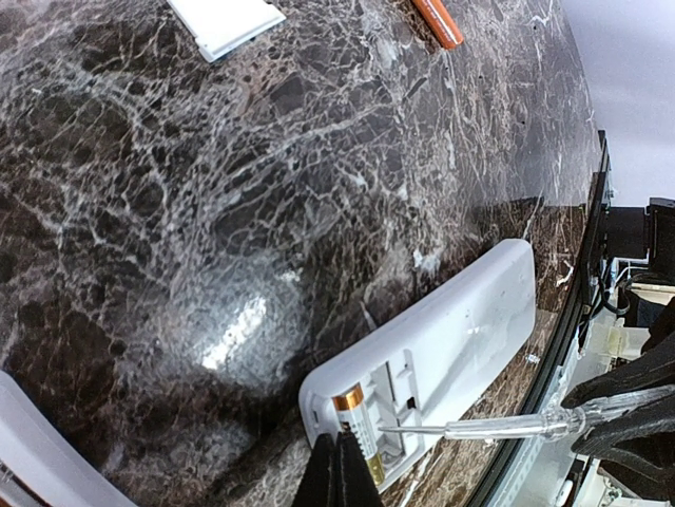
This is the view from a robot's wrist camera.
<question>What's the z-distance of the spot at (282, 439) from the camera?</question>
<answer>The spot at (282, 439) sits about 9.7 centimetres away.</answer>
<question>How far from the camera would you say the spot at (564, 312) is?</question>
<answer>About 28.2 centimetres from the camera.</answer>
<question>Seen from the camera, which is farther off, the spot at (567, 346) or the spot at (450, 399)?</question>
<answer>The spot at (567, 346) is the more distant one.</answer>
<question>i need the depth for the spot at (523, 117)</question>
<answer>The camera is 19.6 centimetres from the spot at (523, 117).</answer>
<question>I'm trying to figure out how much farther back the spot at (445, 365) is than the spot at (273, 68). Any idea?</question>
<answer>Estimated 2.8 centimetres.</answer>
